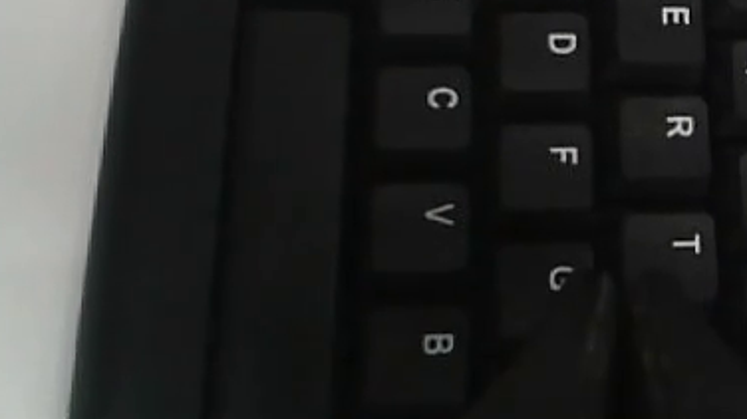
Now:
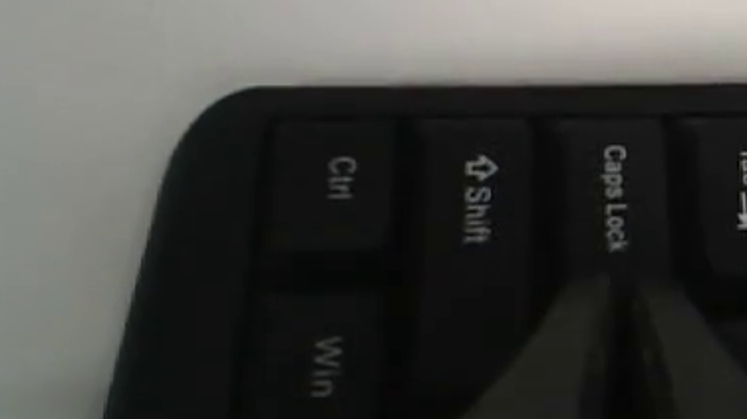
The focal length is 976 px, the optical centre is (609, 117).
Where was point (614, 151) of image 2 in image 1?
out of view
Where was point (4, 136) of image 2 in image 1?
out of view
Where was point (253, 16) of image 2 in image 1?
out of view
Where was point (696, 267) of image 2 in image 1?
out of view
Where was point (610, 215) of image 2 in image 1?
out of view
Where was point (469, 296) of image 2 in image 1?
out of view
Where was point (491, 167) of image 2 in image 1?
out of view
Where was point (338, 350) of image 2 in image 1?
out of view
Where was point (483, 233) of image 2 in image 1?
out of view
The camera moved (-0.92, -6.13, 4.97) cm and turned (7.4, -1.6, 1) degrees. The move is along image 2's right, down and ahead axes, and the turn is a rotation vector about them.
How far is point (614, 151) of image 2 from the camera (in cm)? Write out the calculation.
Same point in image 1: out of view, so can't triangulate
Depth by eye ≈ 13.6 cm
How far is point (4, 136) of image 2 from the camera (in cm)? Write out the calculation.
Same point in image 1: out of view, so can't triangulate
Depth by eye ≈ 14.8 cm
